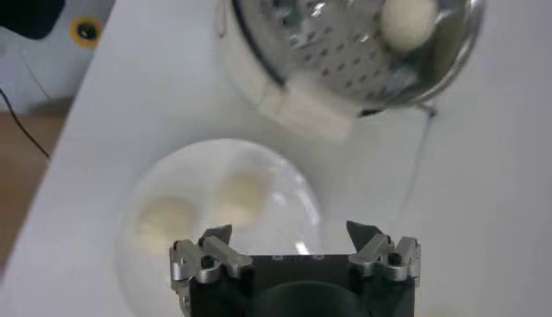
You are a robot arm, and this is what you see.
Input: Less than 200 millimetres from the camera: is that where the steamer at [345, 51] is? Write 1 for yes and 0 for no.
Output: 0
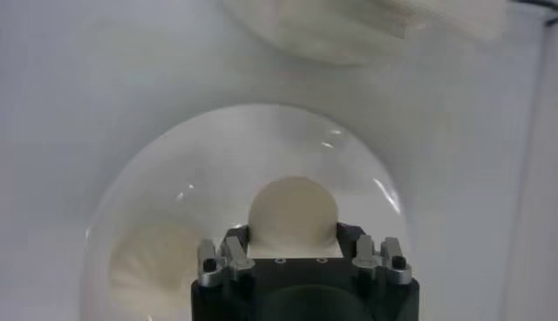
Input: Less than 600 millimetres from the camera: is that where the point at [495, 273] is? Write 1 for yes and 0 for no.
Output: 1
